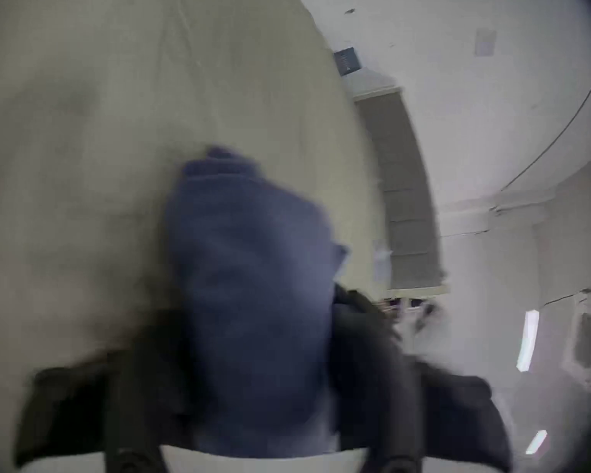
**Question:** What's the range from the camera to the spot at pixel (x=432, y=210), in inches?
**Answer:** 36.9 inches

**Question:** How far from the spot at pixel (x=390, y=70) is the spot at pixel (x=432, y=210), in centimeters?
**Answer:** 84.1 centimeters

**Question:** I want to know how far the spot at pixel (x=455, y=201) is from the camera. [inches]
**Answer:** 53.2 inches

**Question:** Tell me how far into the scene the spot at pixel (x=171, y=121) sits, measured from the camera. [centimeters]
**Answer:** 8.3 centimeters

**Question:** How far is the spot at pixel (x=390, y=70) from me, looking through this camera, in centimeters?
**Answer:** 96.5 centimeters

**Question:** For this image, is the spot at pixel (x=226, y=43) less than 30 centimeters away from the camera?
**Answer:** yes

